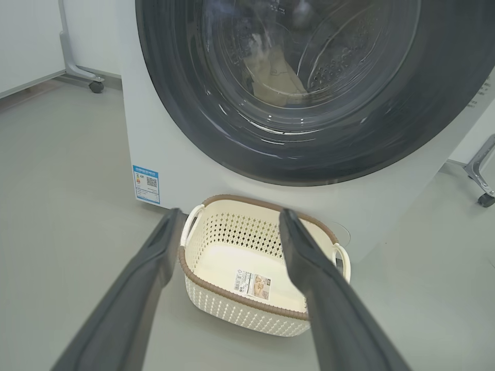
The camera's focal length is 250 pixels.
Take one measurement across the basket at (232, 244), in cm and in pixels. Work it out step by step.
Physical size ~ 26.0 cm
Opposite edges: (220, 195), (255, 329)
Size in the image = sqrt((255 - 220)**2 + (329 - 195)**2) = 138 px
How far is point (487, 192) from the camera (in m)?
0.928
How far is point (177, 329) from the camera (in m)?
0.457
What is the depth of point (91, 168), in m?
0.769
